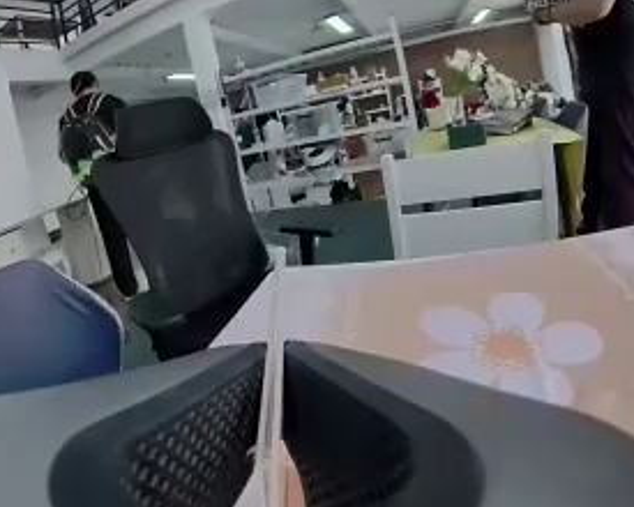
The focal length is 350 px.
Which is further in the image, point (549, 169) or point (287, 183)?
point (287, 183)

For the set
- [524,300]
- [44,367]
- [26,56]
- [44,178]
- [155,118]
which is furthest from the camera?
[44,178]

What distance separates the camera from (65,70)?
11.922 feet

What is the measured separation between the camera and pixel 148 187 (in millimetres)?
998

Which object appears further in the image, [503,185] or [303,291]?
[503,185]

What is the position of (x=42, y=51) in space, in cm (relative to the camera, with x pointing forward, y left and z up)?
(324.8, 369.3, 254.1)

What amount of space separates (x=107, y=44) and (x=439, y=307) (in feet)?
15.917

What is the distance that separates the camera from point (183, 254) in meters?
1.073

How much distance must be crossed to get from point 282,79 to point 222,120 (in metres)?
0.807

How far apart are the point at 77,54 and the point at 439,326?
5342 millimetres

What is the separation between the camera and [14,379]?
0.572 m

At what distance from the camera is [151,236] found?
998 millimetres

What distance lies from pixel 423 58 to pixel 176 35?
17.354ft

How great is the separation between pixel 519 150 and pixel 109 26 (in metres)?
4.602

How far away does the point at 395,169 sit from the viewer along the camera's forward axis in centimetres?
73.2

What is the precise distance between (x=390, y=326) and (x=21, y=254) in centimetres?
278.8

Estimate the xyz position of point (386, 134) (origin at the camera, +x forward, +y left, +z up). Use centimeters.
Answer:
(310.6, -67.1, 109.8)

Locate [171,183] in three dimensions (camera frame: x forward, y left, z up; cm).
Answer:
(105.1, 47.5, 21.9)

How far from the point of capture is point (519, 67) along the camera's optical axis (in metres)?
6.143

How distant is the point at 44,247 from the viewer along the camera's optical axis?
8.226 ft

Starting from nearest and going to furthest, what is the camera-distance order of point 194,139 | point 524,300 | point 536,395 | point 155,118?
1. point 536,395
2. point 524,300
3. point 155,118
4. point 194,139

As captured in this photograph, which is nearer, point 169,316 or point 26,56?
point 169,316

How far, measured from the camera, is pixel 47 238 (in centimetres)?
256.5
